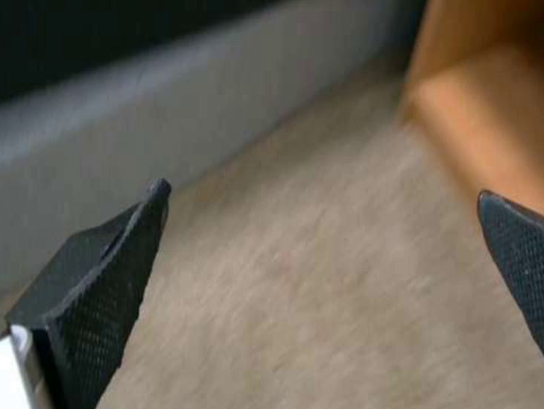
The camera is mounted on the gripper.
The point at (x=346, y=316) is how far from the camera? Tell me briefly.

The depth is 34.2 cm.

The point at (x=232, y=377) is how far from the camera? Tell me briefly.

The depth is 32.1 cm.

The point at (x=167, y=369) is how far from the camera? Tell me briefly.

The depth is 32.6 cm.

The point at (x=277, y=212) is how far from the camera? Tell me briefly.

The depth is 38.9 cm.

